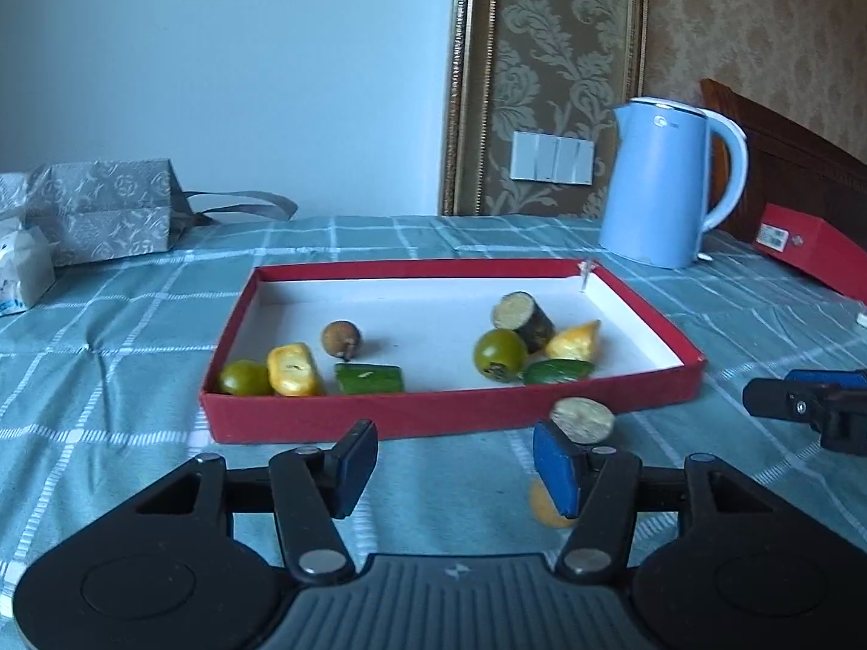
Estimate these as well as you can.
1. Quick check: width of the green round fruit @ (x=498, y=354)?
3.4 cm
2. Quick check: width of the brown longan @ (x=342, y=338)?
2.8 cm
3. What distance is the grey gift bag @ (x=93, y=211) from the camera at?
41.4 cm
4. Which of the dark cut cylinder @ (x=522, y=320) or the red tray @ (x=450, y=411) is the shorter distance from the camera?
The red tray
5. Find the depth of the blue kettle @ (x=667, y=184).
54.5 cm
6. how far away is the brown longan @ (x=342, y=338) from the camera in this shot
28.7 cm
